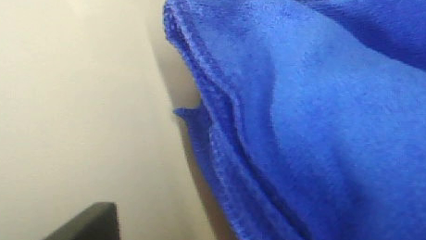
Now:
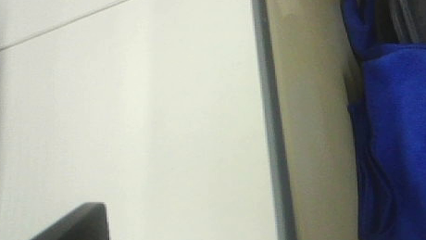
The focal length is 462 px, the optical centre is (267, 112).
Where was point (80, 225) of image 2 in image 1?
on the gripper
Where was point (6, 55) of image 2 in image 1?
out of view
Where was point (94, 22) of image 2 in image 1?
out of view
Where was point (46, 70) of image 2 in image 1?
out of view
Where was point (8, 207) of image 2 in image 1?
out of view
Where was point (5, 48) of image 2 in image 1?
out of view
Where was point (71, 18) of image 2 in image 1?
out of view
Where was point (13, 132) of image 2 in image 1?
out of view
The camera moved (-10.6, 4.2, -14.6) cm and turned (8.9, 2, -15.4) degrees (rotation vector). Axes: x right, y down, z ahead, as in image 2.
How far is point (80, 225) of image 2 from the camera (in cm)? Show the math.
Match in image 1: it moves with the camera, so can't triangulate
Depth ≈ 10.2 cm
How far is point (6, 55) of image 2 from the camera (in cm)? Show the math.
Match in image 1: out of view, so can't triangulate
Depth ≈ 61.2 cm
